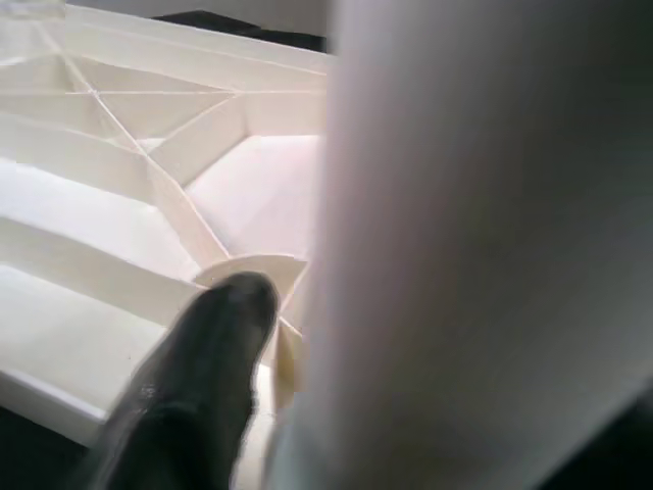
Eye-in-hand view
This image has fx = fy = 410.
| sensor-to-pixel column 213, row 329 distance | 7.0 cm |
| range to pixel column 635, row 186 | 9.8 cm |
| lens-to-pixel column 628, row 174 distance | 9.8 cm |
| straight-line distance pixel column 635, row 186 to pixel column 617, row 67 | 2.8 cm |
| distance camera to pixel column 638, row 71 | 9.2 cm |
| depth at pixel column 617, row 67 | 9.4 cm |
